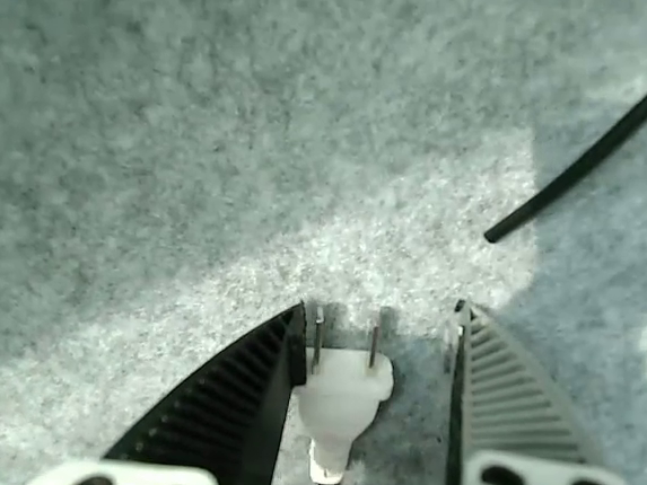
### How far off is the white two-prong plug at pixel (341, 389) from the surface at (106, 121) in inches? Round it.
Around 3 inches, point to point.

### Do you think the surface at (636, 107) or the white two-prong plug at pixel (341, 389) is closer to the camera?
The surface at (636, 107) is closer to the camera.

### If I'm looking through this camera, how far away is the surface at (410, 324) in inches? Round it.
That's 5 inches.

